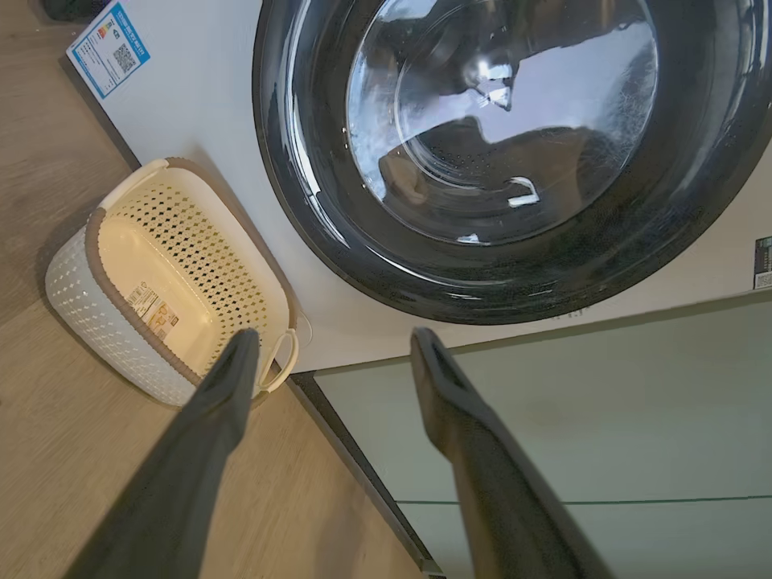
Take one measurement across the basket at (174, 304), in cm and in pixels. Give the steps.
True span ≈ 24.2 cm
Endpoints: (106, 360), (253, 241)
Span in pixels = sqrt((253 - 106)^2 + (360 - 241)^2) = 189 px
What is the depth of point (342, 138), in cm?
46.8
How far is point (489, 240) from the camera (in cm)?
47.8
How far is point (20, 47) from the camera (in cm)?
50.1
